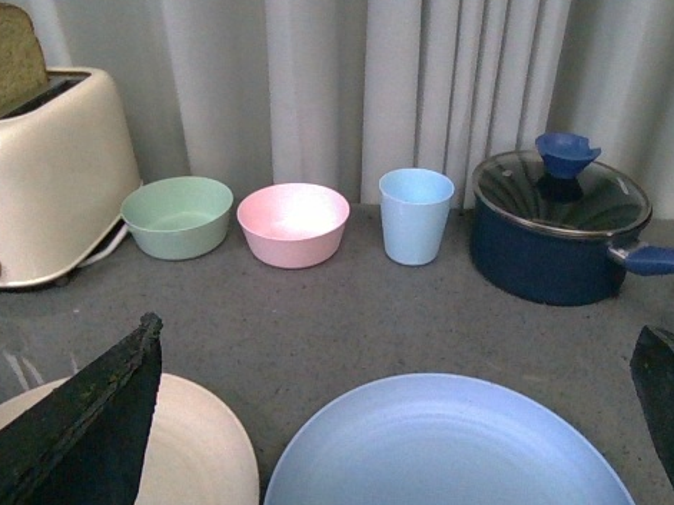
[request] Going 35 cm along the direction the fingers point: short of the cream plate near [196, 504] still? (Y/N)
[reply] N
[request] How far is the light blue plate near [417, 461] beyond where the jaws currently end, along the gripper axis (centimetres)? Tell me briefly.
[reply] Looks like 17 cm.
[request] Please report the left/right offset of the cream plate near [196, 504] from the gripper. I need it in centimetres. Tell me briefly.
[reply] Something like 10 cm left.
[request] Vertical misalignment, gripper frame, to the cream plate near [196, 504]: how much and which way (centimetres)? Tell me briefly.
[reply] Roughly 27 cm down.
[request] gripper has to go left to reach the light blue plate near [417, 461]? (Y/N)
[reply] N
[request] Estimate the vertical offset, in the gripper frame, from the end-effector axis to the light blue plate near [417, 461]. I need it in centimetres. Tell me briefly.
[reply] Roughly 27 cm down.
